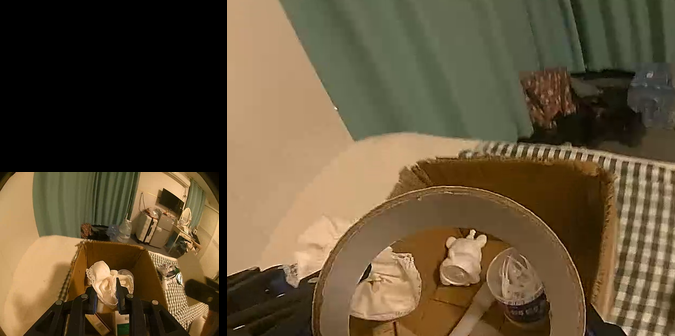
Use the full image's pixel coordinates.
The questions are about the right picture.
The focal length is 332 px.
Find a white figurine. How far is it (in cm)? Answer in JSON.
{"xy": [464, 258], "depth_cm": 38.5}
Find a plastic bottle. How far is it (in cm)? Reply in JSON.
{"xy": [518, 285], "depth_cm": 29.9}
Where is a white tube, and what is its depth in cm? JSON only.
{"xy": [461, 330], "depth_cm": 35.6}
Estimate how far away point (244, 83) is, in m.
0.522
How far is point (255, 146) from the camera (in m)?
0.568
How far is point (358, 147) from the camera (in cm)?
77.4
